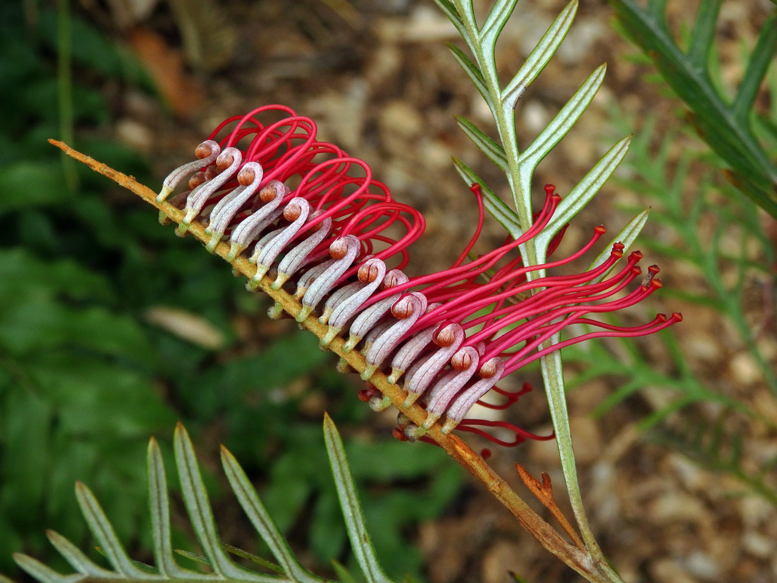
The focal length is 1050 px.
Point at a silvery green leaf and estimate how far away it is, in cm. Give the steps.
Location: (586, 188)
Opposite edges: (541, 240), (630, 136)
Span in the image = √((630 - 541)² + (240 - 136)²) = 137 px
True span ≈ 1.4 cm
Distance from the camera = focal length · true span / span in the image = 1050 · 1.4 / 137 = 10.7 cm
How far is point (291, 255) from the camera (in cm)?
10.4
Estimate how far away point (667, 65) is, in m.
0.127
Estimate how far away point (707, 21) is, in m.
0.134
